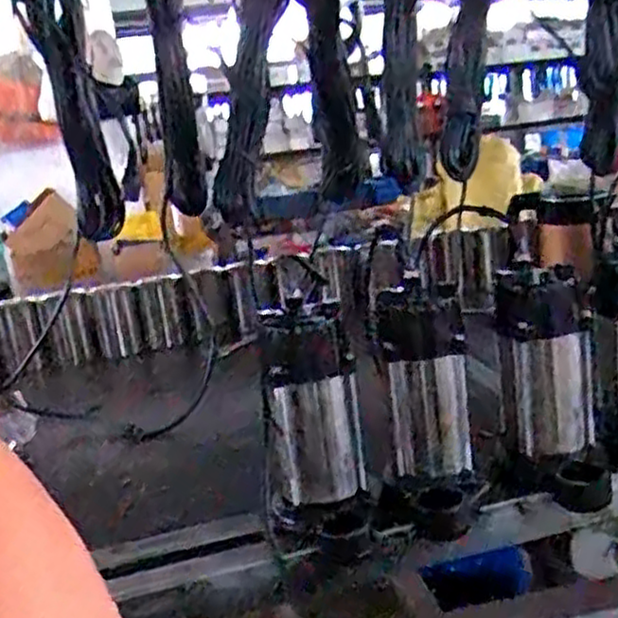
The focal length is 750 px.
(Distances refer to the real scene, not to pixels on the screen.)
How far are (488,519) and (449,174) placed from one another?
1.732 feet

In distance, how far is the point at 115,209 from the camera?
3.401 ft

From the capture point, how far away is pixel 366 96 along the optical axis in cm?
106.2

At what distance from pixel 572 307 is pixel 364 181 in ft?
1.737

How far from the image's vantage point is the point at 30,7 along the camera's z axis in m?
0.933

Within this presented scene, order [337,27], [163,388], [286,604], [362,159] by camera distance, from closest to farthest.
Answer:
[286,604] → [337,27] → [362,159] → [163,388]

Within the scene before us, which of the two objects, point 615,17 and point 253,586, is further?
point 615,17

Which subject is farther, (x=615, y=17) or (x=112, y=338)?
(x=112, y=338)

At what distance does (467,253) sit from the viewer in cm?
164.4

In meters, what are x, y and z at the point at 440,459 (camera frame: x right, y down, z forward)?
(0.140, 0.160, 0.800)

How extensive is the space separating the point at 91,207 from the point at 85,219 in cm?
2.1

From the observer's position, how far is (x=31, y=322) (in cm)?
149.7

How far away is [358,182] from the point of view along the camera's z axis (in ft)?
4.067

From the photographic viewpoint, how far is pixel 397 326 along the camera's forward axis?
0.789 metres

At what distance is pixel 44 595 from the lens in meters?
0.337

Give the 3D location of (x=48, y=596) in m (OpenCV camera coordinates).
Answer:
(-0.115, 0.127, 0.338)

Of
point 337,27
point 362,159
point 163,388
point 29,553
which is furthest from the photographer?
point 163,388

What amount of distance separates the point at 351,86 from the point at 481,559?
662 millimetres

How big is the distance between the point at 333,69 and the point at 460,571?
0.699 metres

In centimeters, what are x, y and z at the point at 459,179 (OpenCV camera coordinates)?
(22.4, -19.3, 111.3)

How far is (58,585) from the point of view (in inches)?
13.46

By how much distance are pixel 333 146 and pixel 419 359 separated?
52.1 centimetres

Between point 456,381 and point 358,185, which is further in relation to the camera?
point 358,185
